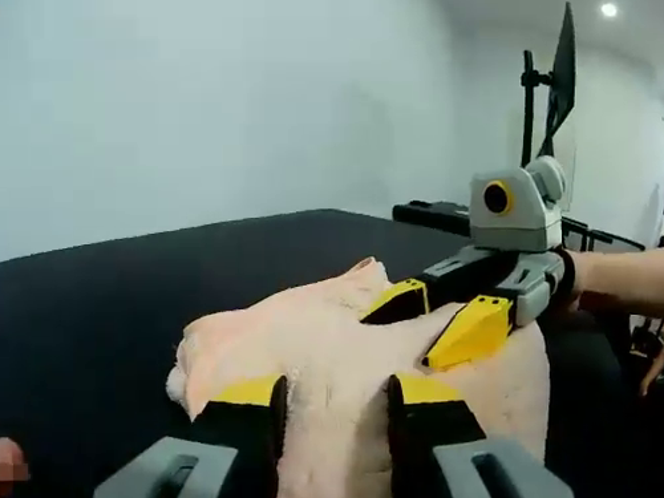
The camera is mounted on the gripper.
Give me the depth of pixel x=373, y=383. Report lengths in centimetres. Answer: 12 cm
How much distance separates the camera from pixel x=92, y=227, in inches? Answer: 13 in
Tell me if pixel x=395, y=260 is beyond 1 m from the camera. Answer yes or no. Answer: no
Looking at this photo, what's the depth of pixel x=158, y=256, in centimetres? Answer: 32 cm
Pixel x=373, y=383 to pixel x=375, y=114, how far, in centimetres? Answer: 104 cm
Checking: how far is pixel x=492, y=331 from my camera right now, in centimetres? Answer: 14 cm
